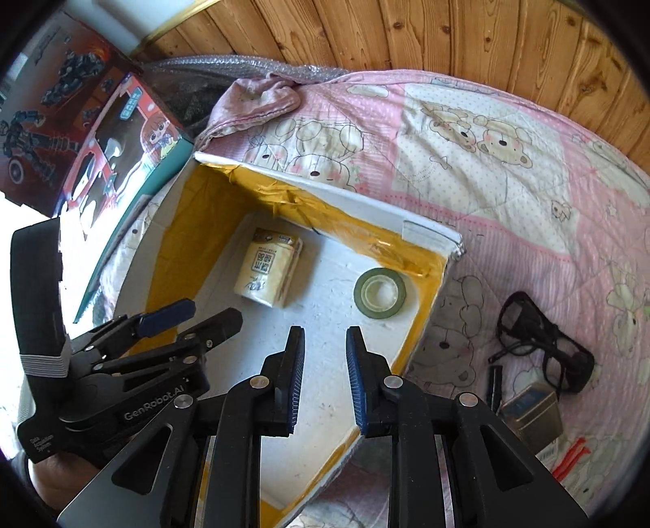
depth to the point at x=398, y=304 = 21.6 centimeters
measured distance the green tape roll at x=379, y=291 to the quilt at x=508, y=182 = 19.9 centimeters
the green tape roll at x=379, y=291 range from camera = 22.7 centimeters
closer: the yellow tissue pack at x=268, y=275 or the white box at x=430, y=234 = The white box
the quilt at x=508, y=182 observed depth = 21.5 centimeters
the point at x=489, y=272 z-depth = 20.4 centimeters
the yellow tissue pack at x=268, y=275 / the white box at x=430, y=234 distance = 16.3 centimeters
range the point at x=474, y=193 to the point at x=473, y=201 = 1.1 centimeters
